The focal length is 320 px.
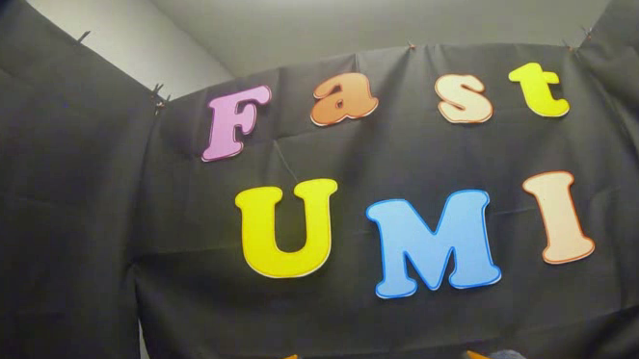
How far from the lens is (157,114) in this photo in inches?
53.37

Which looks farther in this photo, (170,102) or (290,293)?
(170,102)

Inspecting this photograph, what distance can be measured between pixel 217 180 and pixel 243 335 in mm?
600

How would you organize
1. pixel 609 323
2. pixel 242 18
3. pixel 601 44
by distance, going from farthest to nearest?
pixel 242 18 → pixel 601 44 → pixel 609 323

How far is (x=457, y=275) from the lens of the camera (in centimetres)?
74.9

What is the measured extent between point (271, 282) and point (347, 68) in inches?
36.31

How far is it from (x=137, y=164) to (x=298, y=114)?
2.306 ft

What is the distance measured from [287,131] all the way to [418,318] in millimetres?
809

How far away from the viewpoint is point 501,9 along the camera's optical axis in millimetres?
1831

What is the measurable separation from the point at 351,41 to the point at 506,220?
7.419 ft

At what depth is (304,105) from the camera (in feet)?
3.725

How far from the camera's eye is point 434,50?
1.109 meters

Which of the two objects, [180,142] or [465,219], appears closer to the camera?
[465,219]

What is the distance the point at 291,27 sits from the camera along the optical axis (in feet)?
7.744

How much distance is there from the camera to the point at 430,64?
1.074 meters

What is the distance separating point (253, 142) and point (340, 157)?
33.5 centimetres

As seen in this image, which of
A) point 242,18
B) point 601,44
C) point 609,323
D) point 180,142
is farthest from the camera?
point 242,18

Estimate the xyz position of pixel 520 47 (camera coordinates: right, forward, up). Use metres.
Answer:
(0.749, 0.988, 0.666)

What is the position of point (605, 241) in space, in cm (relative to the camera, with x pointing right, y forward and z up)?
(79.8, 60.6, -15.9)

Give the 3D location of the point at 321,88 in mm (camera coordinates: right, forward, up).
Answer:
(-6, 1151, 396)

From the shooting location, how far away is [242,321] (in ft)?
2.841

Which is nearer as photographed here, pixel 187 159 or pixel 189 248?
pixel 189 248

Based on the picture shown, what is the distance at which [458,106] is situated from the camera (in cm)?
95.6
